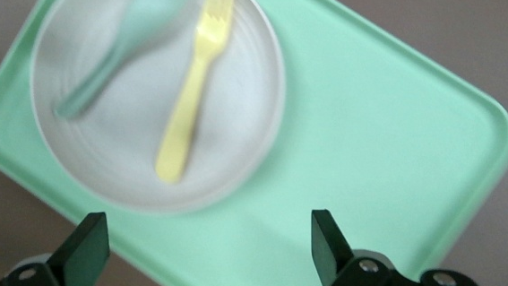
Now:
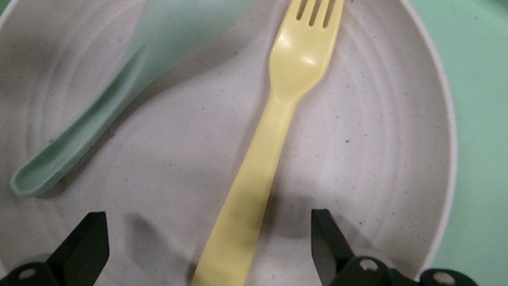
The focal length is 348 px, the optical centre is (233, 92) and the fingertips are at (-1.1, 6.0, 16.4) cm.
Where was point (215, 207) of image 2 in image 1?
[167, 121]
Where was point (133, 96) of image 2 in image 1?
[120, 62]
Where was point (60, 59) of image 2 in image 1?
[77, 41]
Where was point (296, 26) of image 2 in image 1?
[207, 20]
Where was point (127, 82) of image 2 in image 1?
[116, 54]
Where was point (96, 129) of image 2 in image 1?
[100, 80]
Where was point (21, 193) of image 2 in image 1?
[59, 116]
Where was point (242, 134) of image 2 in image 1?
[180, 80]
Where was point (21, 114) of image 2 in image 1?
[57, 73]
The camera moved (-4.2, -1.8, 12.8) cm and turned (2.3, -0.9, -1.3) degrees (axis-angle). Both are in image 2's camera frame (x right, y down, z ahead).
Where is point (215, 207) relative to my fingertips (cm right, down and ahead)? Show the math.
Match in image 1: (167, 121)
Lens distortion: small
Corrected for the turn = (167, 121) rotated by (-2.3, 0.9, 1.3) degrees = (172, 134)
Shift in y = 134 - 207 = -73 px
Pixels from centre = 134 - 92 = 42 px
Depth = (focal length · move down - pixels from centre · move ahead) / shift = (348 · (-1.8) - 42 · 12.8) / (-73) = (-626.4 - 537.6) / (-73) = -1164 / (-73) = 15.9 cm
Right of the camera = (x - centre x) · depth / focal length = (215 - 233) · 15.9 / 348 = -0.8 cm
Down from the camera = (y - centre y) · depth / focal length = (207 - 92) · 15.9 / 348 = 5.3 cm
Offset = (right, down, depth) - fingertips = (-0.8, 5.3, 15.9) - (-1.1, 6.0, 16.4) = (0.3, -0.7, -0.5) cm
Is that point where the fingertips would close? yes
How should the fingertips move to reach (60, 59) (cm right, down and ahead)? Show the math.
Match in image 1: (77, 41)
Lens distortion: small
Corrected for the turn = (77, 41) rotated by (-2.3, 0.9, 1.3) degrees = (85, 52)
Shift in x = 85 - 60 = 25 px
Pixels from centre = 85 - 233 = -148 px
Depth = (focal length · move right - pixels from centre · move ahead) / shift = (348 · (-4.2) - (-148) · 12.8) / 25 = (-1461.6 - (-1894.4)) / 25 = 432.8 / 25 = 17.3 cm
Right of the camera = (x - centre x) · depth / focal length = (60 - 233) · 17.3 / 348 = -8.6 cm
Down from the camera = (y - centre y) · depth / focal length = (59 - 92) · 17.3 / 348 = -1.6 cm
Offset = (right, down, depth) - fingertips = (-8.6, -1.6, 17.3) - (-1.1, 6.0, 16.4) = (-7.5, -7.6, 0.9) cm
Is that point where the fingertips would close? no
